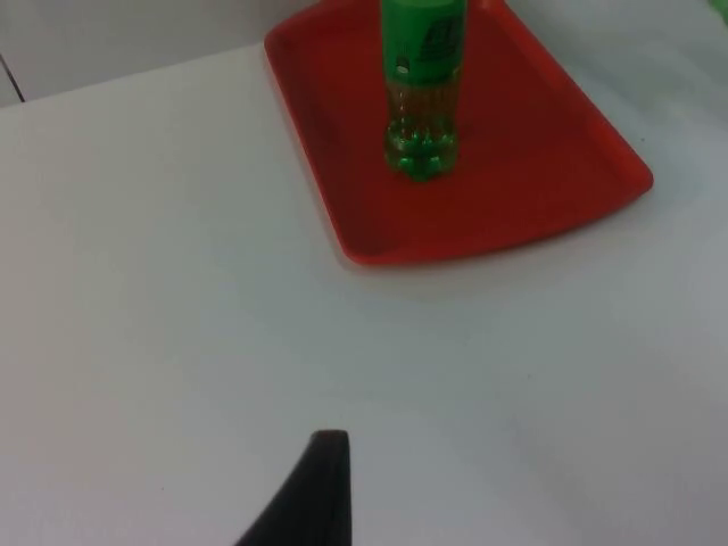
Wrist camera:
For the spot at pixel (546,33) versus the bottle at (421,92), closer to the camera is the bottle at (421,92).
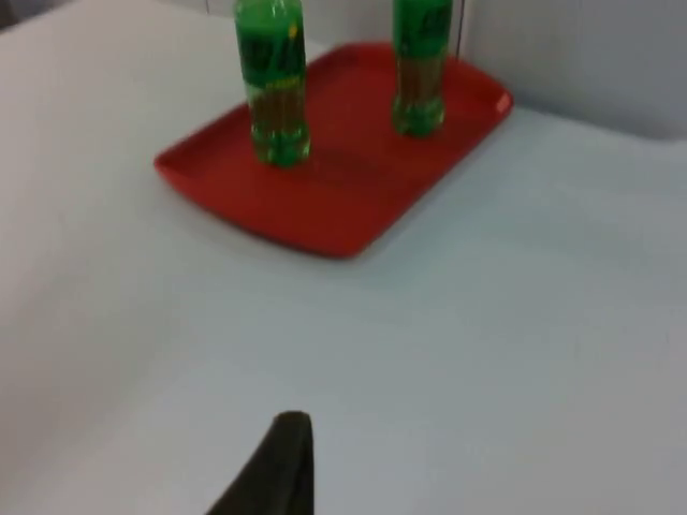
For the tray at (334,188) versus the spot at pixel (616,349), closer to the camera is the spot at pixel (616,349).
